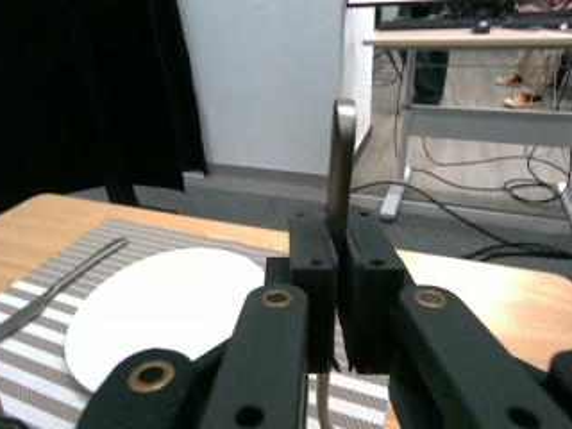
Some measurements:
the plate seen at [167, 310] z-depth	0.412 metres
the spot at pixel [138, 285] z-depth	0.443 metres
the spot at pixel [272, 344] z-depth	0.060 metres
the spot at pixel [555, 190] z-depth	1.811 metres
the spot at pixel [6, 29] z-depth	1.221 metres
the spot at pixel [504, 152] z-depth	2.226 metres
